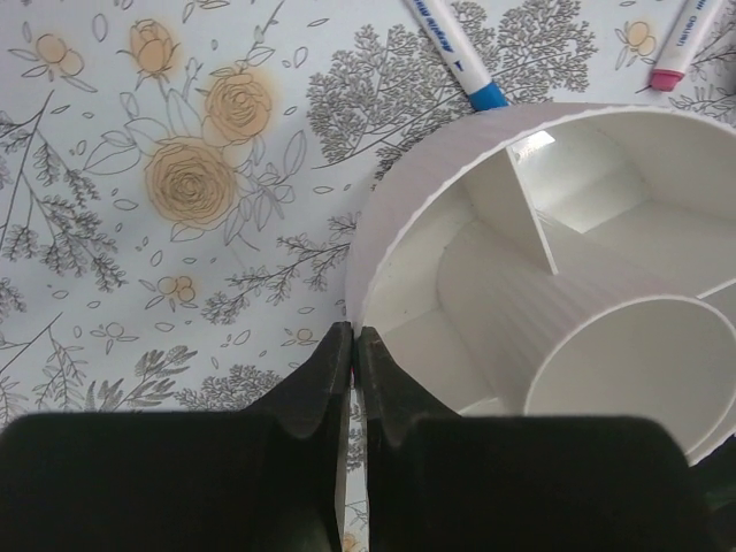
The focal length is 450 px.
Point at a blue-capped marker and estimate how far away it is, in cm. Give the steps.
Position in the image: (481, 85)
Opposite edges: (444, 60), (471, 43)
Span in pixels = sqrt((471 - 444)^2 + (60 - 43)^2) = 32 px
Actual span: about 1.3 cm
Depth = focal length * actual span / span in pixels = 450 * 1.3 / 32 = 18.3 cm
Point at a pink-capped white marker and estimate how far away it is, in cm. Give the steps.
Position in the image: (691, 29)
Opposite edges: (670, 34), (697, 48)
Span in pixels = sqrt((697 - 670)^2 + (48 - 34)^2) = 30 px
Actual span: about 1.3 cm
Depth = focal length * actual span / span in pixels = 450 * 1.3 / 30 = 19.5 cm
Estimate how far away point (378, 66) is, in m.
0.194
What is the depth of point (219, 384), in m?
0.242
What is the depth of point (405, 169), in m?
0.154
